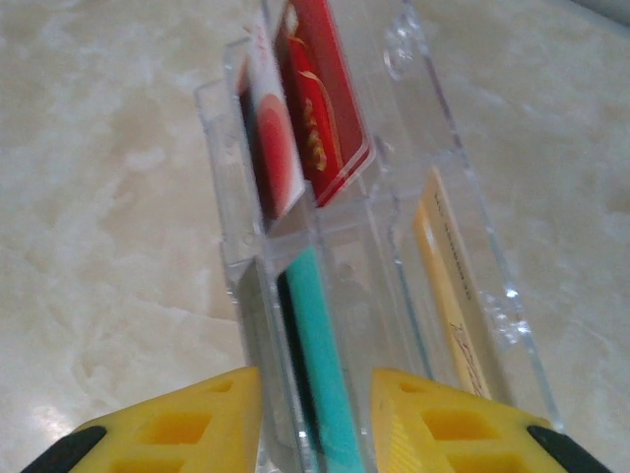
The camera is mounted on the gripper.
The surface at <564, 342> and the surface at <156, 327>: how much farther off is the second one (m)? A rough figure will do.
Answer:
0.03 metres, approximately.
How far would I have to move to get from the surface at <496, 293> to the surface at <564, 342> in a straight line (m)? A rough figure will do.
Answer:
The distance is about 0.04 metres.
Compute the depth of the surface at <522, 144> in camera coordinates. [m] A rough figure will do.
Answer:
0.21 metres.
